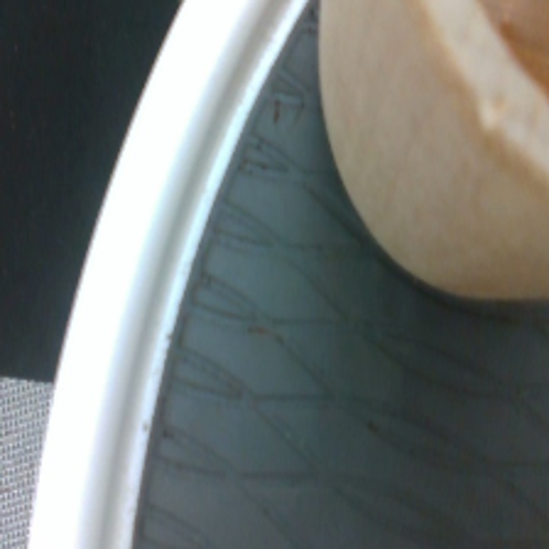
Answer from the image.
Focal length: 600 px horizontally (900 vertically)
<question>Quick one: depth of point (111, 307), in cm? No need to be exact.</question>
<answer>Roughly 11 cm from the viewpoint.</answer>
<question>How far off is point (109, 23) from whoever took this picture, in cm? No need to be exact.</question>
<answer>The camera is 31 cm from point (109, 23).</answer>
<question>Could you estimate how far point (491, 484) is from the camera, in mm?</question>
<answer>Close to 113 mm.</answer>
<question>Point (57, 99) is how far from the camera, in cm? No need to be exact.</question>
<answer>Point (57, 99) sits about 31 cm away.</answer>
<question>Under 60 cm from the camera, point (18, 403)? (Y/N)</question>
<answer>Y</answer>
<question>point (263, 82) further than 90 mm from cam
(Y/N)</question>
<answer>Y</answer>
